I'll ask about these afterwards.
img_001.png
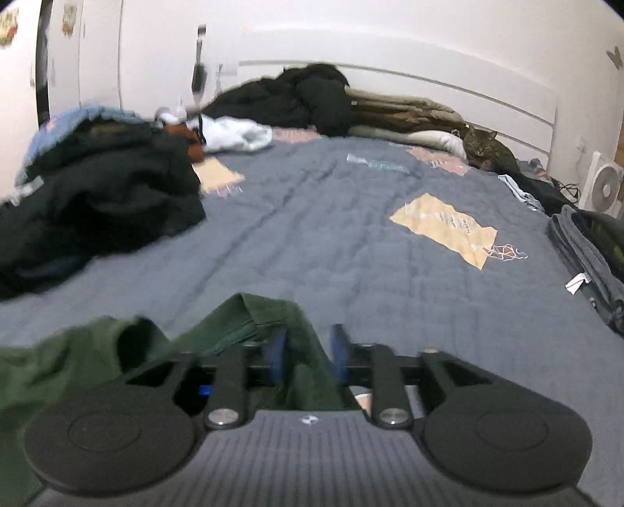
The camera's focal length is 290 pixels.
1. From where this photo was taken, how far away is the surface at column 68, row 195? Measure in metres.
About 0.268 meters.
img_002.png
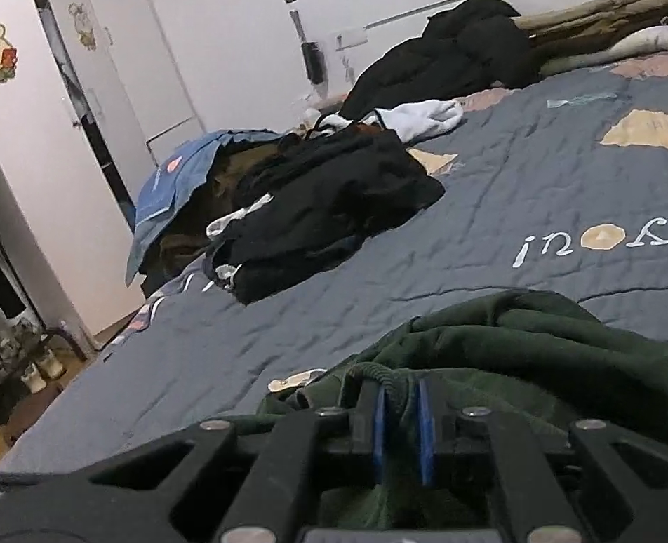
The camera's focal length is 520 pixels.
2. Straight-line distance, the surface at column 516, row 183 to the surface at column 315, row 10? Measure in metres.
Estimated: 1.645 meters.
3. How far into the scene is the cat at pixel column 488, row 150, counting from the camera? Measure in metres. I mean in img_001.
The cat at pixel column 488, row 150 sits about 0.893 meters away.
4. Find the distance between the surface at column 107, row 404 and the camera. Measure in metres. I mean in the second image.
I'd estimate 0.696 meters.
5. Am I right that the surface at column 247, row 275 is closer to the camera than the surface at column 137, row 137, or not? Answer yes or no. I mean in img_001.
yes
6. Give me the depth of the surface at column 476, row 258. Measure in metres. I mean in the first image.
I'd say 0.399 meters.
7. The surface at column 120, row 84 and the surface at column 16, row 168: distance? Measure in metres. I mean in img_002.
The distance is about 0.710 meters.
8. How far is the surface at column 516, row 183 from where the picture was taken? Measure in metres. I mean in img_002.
Its depth is about 0.815 meters.
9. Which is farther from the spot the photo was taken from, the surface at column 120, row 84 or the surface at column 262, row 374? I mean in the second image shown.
I think the surface at column 120, row 84.
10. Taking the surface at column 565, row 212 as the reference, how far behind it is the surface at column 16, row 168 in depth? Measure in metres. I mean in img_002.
The surface at column 16, row 168 is 1.102 meters farther back.
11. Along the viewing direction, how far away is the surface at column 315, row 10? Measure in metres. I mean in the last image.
About 2.073 meters.
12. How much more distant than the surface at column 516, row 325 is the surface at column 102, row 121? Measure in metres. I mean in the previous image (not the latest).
Estimated 0.478 meters.
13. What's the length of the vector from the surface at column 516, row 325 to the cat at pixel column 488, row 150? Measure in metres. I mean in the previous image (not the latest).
My estimate is 0.902 meters.
